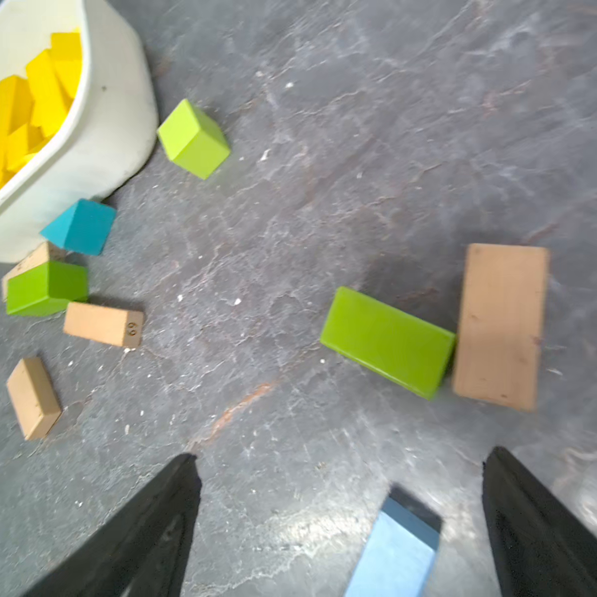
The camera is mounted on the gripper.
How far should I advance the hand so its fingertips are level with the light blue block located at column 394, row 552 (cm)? Approximately 2.6 centimeters.
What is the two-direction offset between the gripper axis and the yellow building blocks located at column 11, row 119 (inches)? Aligning the claw with the yellow building blocks located at column 11, row 119 in the gripper frame takes 11.4 inches to the left and 3.2 inches up.
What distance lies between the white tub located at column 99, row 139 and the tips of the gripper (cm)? About 26.2 centimeters from the white tub located at column 99, row 139.
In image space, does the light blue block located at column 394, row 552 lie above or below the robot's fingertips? In the picture, the light blue block located at column 394, row 552 is below the robot's fingertips.
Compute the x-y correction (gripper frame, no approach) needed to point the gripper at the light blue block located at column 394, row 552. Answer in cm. Aligning the claw with the light blue block located at column 394, row 552 in the gripper's frame takes 2.6 centimeters to the right and 8.6 centimeters down.
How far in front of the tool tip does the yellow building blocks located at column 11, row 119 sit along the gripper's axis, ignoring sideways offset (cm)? About 26.1 centimeters along the axis.
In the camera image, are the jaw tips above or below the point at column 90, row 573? In the camera image, the jaw tips are above the point at column 90, row 573.
